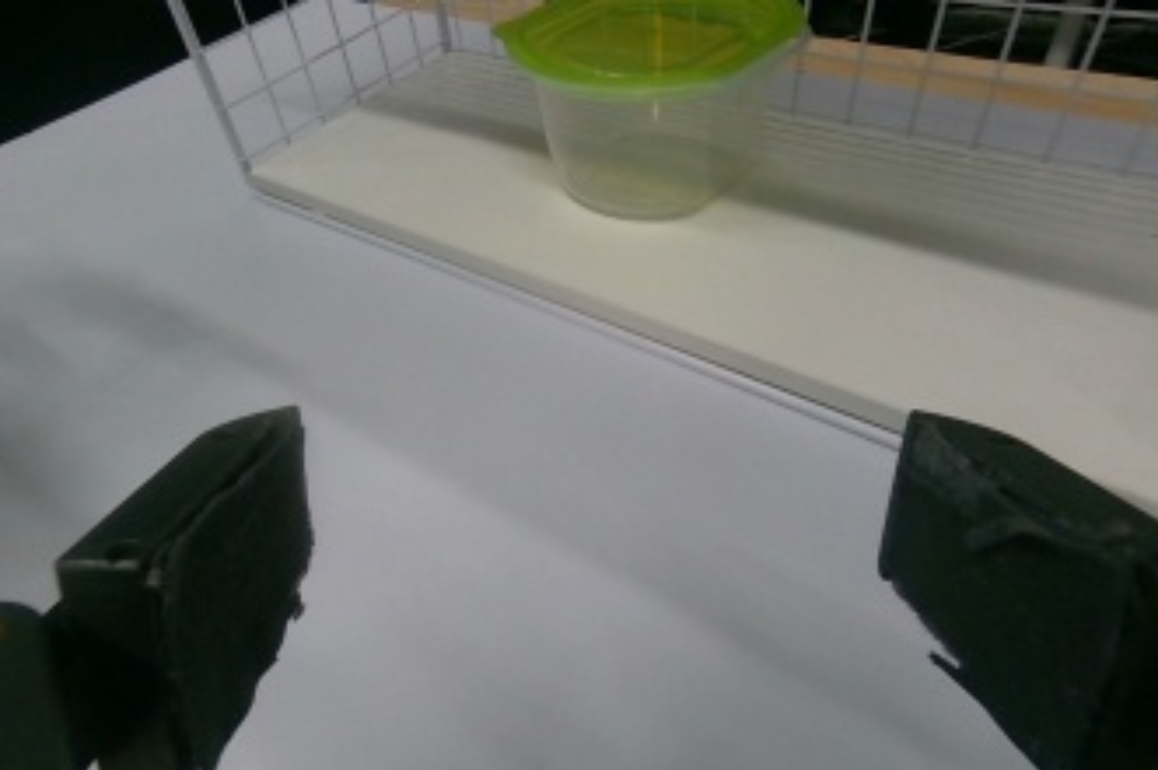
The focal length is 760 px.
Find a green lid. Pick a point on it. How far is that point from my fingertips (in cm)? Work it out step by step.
Where the fingertips would meet: pixel (579, 478), depth ≈ 11.2 cm
Green lid: pixel (620, 43), depth ≈ 27.6 cm
Forward = object depth - fingertip depth = 27.6 - 11.2 = 16.4 cm
Right of the fingertips ≈ 2.9 cm
Down from the fingertips ≈ -14.6 cm
Total distance = sqrt(forward^2 + right^2 + down^2) = sqrt(16.4^2 + 2.9^2 + (-14.6)^2) = 22.1 cm
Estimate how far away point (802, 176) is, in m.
0.31
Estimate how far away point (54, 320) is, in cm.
33.1
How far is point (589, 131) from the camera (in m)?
0.28
